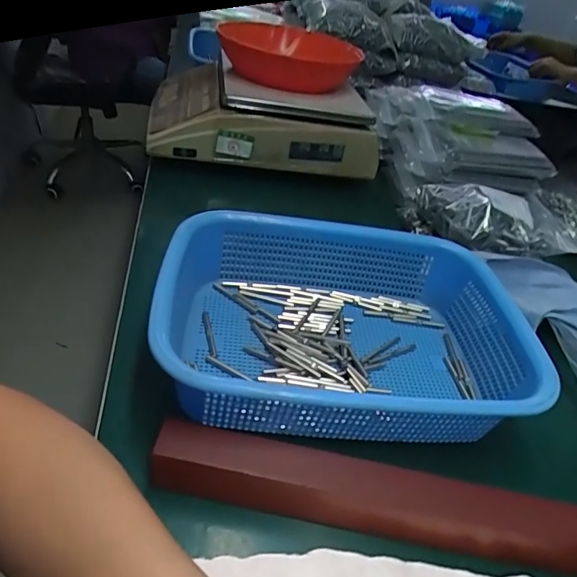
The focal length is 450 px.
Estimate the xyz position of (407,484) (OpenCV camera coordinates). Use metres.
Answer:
(0.073, 0.120, 0.275)

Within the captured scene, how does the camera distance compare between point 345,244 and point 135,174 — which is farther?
point 135,174

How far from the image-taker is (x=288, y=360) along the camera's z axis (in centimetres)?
36.9

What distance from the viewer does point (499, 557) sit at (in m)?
0.284

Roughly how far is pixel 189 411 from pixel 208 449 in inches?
1.69

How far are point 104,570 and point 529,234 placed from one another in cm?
51.0

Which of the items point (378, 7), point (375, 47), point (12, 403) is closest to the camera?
point (12, 403)

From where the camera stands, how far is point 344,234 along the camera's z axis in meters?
0.431

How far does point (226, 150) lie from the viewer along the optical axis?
1.945 feet

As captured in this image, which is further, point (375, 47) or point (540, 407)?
point (375, 47)

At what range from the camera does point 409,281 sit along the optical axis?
1.508 feet

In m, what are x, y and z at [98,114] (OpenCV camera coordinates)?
(-0.593, -0.543, 1.407)

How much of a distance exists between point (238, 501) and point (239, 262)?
22.2 cm

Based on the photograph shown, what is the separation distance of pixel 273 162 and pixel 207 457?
445 millimetres

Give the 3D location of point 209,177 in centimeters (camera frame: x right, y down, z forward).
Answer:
(-10.9, -15.2, 61.6)

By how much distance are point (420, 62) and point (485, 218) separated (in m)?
0.510

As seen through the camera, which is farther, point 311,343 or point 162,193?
point 162,193

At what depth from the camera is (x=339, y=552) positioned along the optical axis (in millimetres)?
269

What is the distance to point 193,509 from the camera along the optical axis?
0.913 feet

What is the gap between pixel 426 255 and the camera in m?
0.442

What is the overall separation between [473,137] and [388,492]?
1.706 ft

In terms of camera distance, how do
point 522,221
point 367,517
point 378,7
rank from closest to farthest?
point 367,517 < point 522,221 < point 378,7

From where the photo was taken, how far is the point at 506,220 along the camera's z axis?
1.656ft
